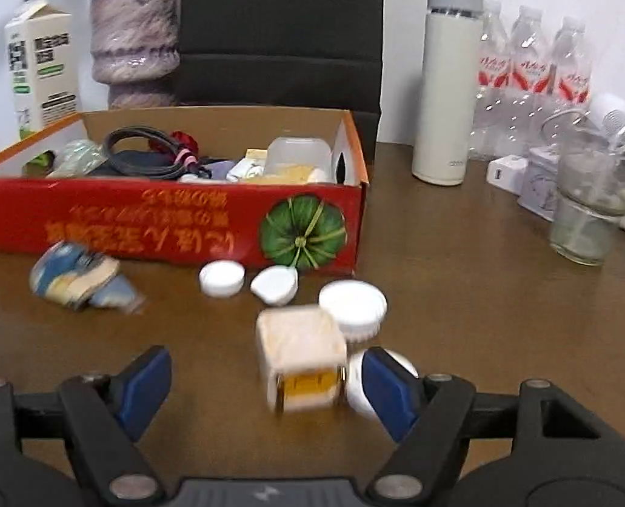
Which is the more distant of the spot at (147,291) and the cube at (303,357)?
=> The more distant is the spot at (147,291).
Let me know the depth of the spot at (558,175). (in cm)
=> Looks like 36 centimetres.
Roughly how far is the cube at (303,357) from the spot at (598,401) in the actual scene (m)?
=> About 0.18 metres, straight-line.
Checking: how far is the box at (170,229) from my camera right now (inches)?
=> It's roughly 12 inches from the lens.
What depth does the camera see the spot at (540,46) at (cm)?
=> Estimated at 50 centimetres.
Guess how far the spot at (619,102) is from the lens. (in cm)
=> About 50 centimetres from the camera.
